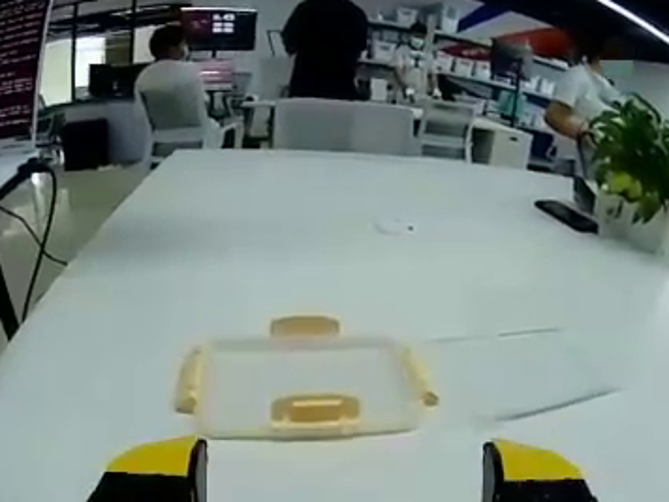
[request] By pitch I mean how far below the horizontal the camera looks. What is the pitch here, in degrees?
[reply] 25
